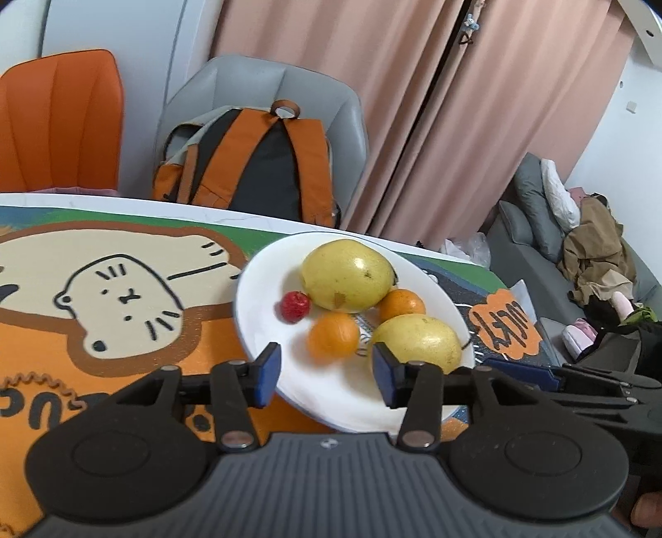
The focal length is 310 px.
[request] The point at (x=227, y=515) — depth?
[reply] 3.8 cm
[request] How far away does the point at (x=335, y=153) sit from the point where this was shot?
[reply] 63.4 cm
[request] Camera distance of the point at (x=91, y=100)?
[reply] 52.3 cm
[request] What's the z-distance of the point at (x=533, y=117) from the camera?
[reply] 137.6 cm
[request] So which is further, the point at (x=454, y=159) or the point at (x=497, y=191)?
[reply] the point at (x=497, y=191)
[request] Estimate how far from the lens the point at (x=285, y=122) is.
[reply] 58.2 cm
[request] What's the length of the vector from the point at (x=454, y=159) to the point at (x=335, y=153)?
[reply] 115.1 cm
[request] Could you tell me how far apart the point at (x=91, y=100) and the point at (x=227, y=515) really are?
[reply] 91.7 cm
